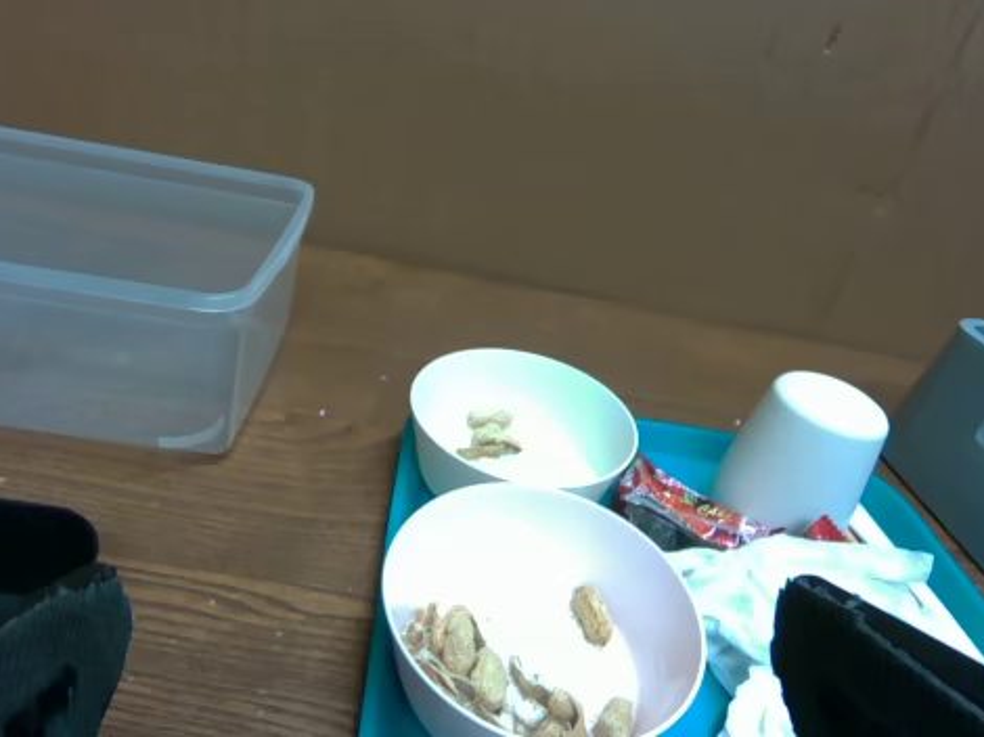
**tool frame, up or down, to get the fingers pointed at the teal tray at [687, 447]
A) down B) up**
A

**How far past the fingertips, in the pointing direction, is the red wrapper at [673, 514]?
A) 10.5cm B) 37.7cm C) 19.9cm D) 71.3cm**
C

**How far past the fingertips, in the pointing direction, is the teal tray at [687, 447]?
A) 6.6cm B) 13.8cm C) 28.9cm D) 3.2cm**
C

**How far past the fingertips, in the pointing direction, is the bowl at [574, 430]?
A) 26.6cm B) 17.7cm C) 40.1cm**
A

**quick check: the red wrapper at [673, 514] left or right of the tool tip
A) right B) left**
A

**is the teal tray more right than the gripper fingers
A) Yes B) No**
A

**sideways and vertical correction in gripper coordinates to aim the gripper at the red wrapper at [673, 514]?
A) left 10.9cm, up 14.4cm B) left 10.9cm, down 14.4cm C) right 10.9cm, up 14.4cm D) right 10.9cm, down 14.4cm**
D

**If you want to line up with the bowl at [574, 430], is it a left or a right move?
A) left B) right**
B

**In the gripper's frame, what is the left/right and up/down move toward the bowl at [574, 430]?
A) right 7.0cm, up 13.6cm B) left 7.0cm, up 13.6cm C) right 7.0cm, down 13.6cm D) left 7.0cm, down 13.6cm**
C

